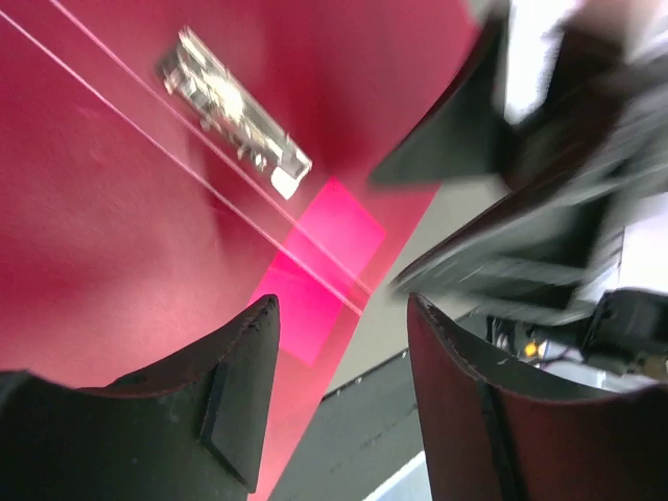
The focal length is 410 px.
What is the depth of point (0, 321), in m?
0.173
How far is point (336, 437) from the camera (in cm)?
32.7
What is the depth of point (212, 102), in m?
0.218
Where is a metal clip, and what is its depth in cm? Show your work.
Location: (191, 72)
Edges: (172, 52), (296, 187)
Apparent span = sqrt((296 - 172)**2 + (187 - 52)**2) = 183 px
Real span ~ 10.1 cm
Depth = focal length * real span / apparent span = 410 * 10.1 / 183 = 22.6 cm
